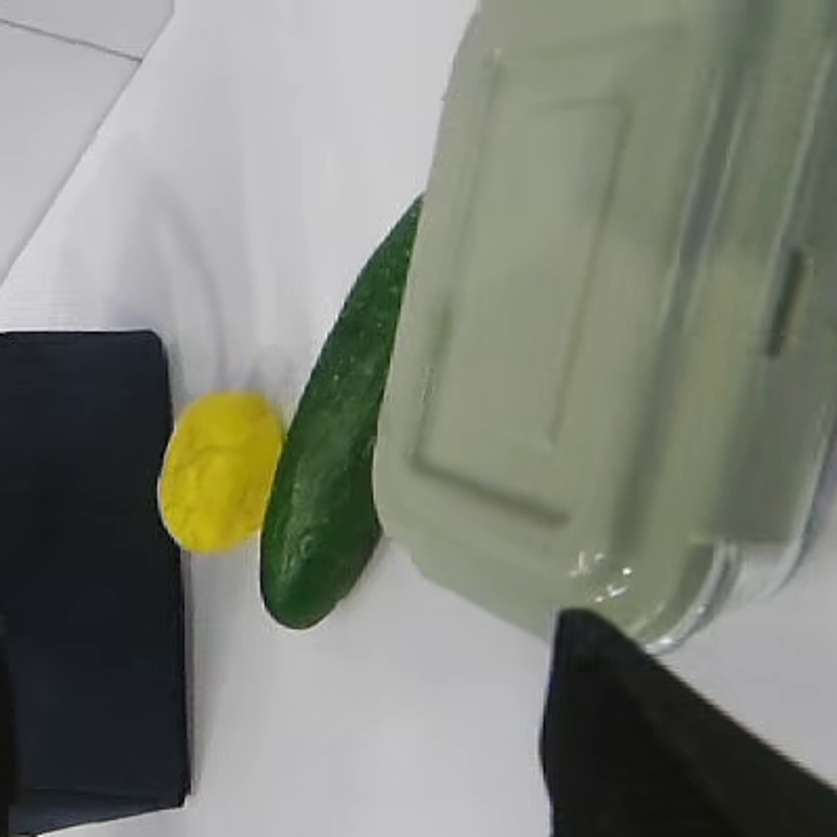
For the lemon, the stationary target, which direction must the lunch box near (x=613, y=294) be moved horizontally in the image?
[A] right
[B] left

B

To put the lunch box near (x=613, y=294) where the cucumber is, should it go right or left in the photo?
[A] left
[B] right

A

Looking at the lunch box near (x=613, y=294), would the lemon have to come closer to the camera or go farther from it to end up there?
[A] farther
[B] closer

B

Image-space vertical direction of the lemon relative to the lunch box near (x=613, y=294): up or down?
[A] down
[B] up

A

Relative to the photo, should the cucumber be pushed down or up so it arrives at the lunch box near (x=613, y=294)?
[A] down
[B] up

B

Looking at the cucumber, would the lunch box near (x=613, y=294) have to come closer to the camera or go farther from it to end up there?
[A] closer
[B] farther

B

